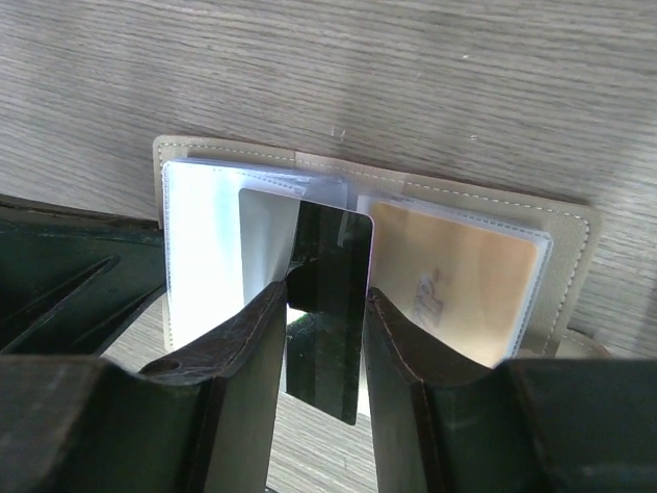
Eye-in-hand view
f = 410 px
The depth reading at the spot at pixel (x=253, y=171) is 14 cm.
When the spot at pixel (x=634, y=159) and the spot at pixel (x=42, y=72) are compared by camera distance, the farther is the spot at pixel (x=42, y=72).
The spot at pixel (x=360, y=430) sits 18 cm from the camera.
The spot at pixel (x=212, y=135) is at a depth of 16 cm.
